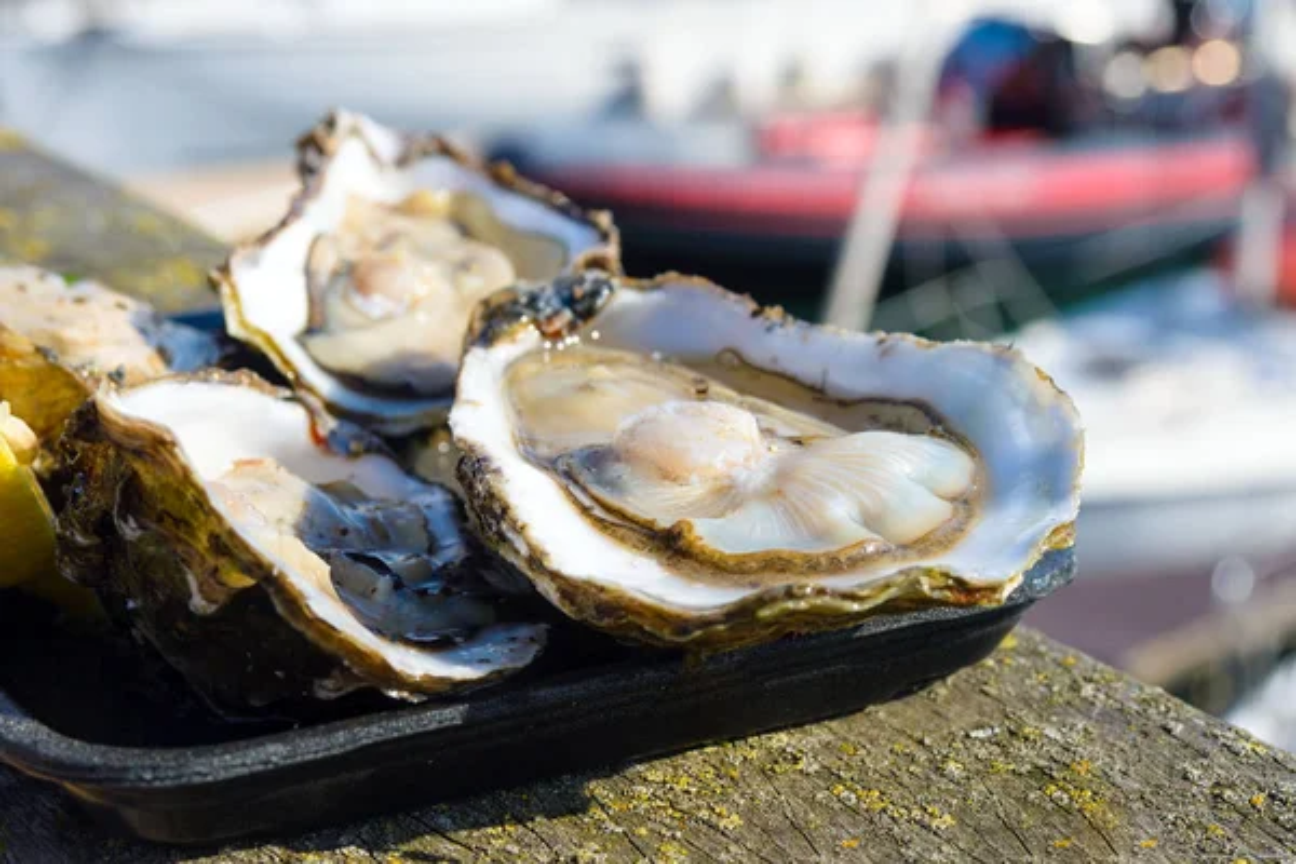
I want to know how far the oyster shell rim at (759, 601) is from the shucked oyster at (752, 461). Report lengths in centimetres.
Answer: 4.6 centimetres
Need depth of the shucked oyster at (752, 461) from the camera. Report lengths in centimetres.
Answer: 32.5 centimetres
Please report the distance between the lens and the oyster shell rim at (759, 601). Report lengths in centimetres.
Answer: 28.3 centimetres
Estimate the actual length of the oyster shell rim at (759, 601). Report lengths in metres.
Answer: 0.088 metres
